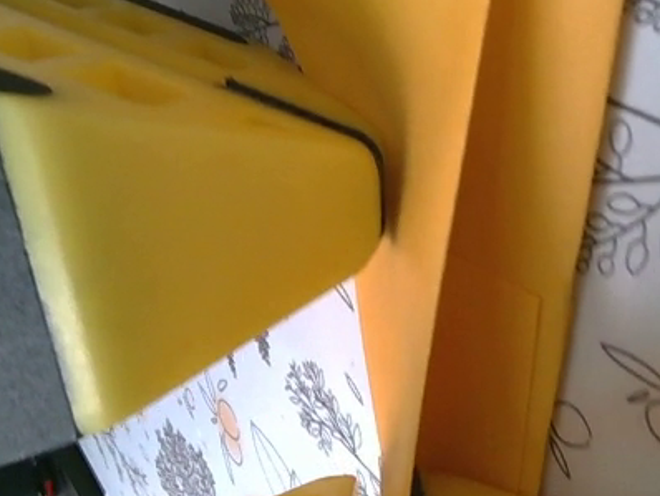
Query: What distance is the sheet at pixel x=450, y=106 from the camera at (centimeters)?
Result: 6.8
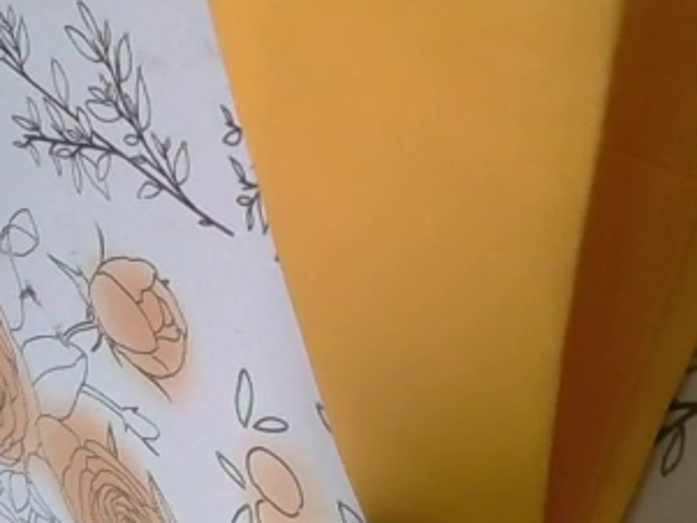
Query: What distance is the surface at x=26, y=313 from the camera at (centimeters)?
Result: 13.0
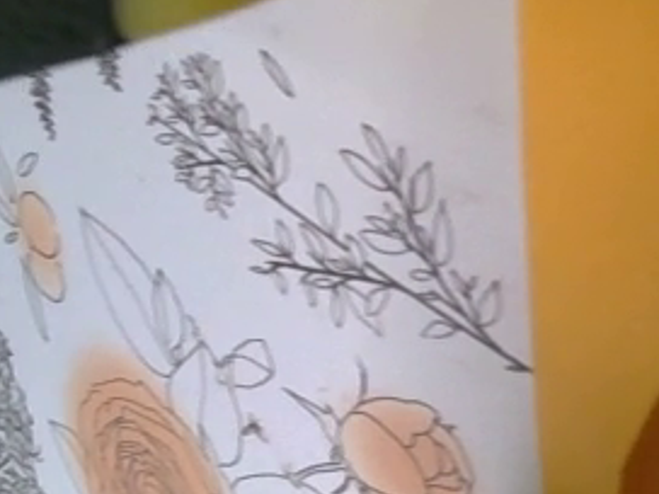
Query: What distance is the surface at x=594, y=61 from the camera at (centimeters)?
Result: 7.2
